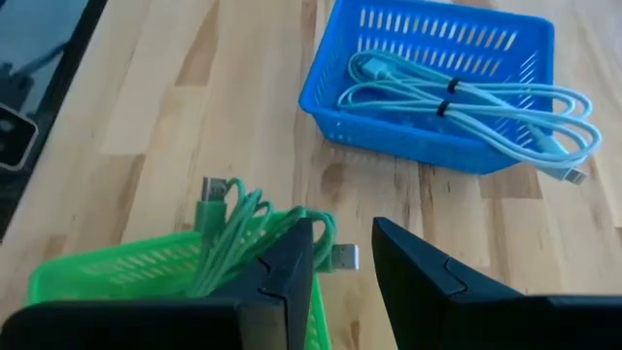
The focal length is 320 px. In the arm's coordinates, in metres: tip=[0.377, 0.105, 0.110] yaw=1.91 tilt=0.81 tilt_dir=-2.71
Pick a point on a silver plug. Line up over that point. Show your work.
Silver plug: at (345, 255)
Going straight down, the gripper lands at: (348, 255)
Error right in the picture ≈ -0.002 m
Error up in the picture ≈ 0.000 m
Picture right, in the arm's axes = (cos(yaw), sin(yaw)) = (cos(1.91), sin(1.91)) = (-0.333, 0.943)
Picture up, in the arm's axes = (-sin(yaw), cos(yaw)) = (-0.943, -0.333)
Move = error right * picture right + error up * picture up = -0.002 * (-0.333, 0.943) + 0.000 * (-0.943, -0.333) = (0.001, -0.002) m
New position = tip + move = (0.377, 0.105) + (0.001, -0.002) = (0.378, 0.103) m
Length of the move = sqrt(0.001^2 + (-0.002)^2) = 0.002 m
Lined up to begin with (within 0.02 m)? 0.002 < 0.02, so yes
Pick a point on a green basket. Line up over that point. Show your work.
Green basket: at (97, 283)
Going straight down, the gripper lands at: (348, 255)
Error right in the picture ≈ -0.159 m
Error up in the picture ≈ -0.006 m
Picture right, in the arm's axes = (cos(yaw), sin(yaw)) = (cos(1.91), sin(1.91)) = (-0.333, 0.943)
Picture up, in the arm's axes = (-sin(yaw), cos(yaw)) = (-0.943, -0.333)
Move = error right * picture right + error up * picture up = -0.159 * (-0.333, 0.943) + (-0.006) * (-0.943, -0.333) = (0.059, -0.148) m
New position = tip + move = (0.377, 0.105) + (0.059, -0.148) = (0.436, -0.043) m
Length of the move = sqrt(0.059^2 + (-0.148)^2) = 0.159 m
Lined up to begin with (within 0.02 m)? 0.159 >= 0.02, so no
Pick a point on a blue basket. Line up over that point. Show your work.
Blue basket: at (428, 77)
Going straight down, the gripper lands at: (348, 255)
Error right in the picture ≈ 0.066 m
Error up in the picture ≈ 0.141 m
Picture right, in the arm's axes = (cos(yaw), sin(yaw)) = (cos(1.91), sin(1.91)) = (-0.333, 0.943)
Picture up, in the arm's axes = (-sin(yaw), cos(yaw)) = (-0.943, -0.333)
Move = error right * picture right + error up * picture up = 0.066 * (-0.333, 0.943) + 0.141 * (-0.943, -0.333) = (-0.155, 0.015) m
New position = tip + move = (0.377, 0.105) + (-0.155, 0.015) = (0.222, 0.120) m
Length of the move = sqrt((-0.155)^2 + 0.015^2) = 0.156 m
Lined up to begin with (within 0.02 m)? 0.156 >= 0.02, so no
